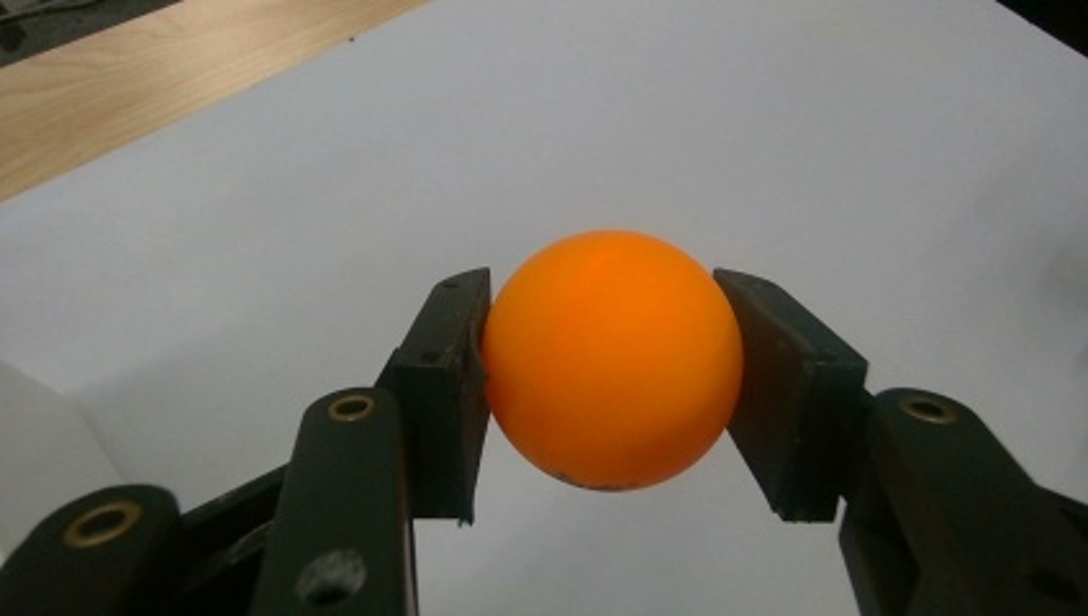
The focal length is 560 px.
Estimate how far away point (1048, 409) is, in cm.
26.5
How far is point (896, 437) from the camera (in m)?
0.066
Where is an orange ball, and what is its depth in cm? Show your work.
Pixel: (614, 352)
Edge pixels: (486, 360), (740, 360)
Apparent size = 740 - 486 = 254 px
Actual size ~ 4.0 cm
Distance = focal length * actual size / apparent size = 560 * 4.0 / 254 = 8.8 cm
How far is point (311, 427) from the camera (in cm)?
6.9
